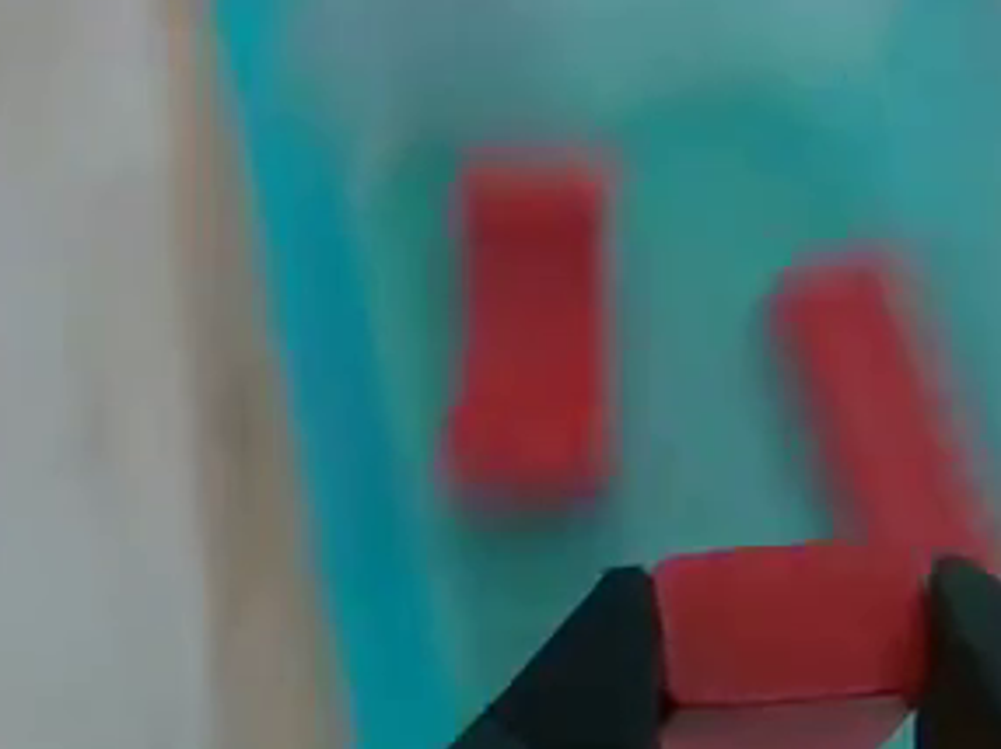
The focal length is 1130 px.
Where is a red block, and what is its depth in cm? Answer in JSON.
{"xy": [526, 425], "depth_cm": 19.8}
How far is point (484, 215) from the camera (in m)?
0.206
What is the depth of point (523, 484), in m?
0.195
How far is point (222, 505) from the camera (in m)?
0.219
